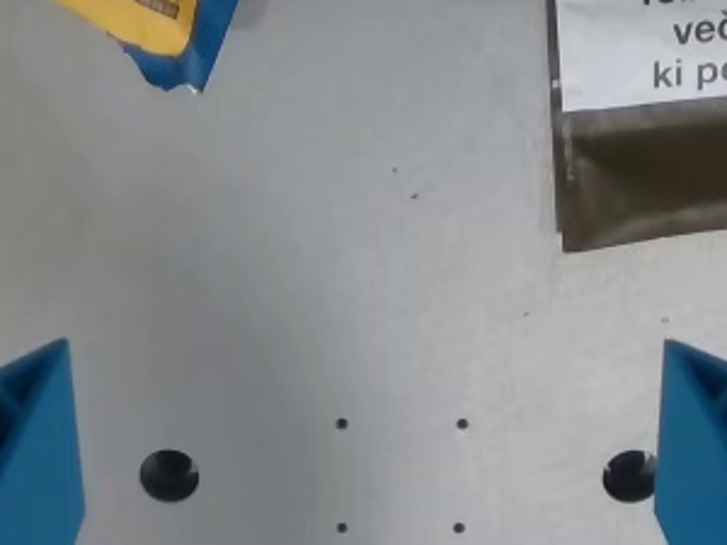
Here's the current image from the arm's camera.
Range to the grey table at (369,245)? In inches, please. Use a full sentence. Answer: Measured from the camera, the grey table at (369,245) is 16.3 inches away.
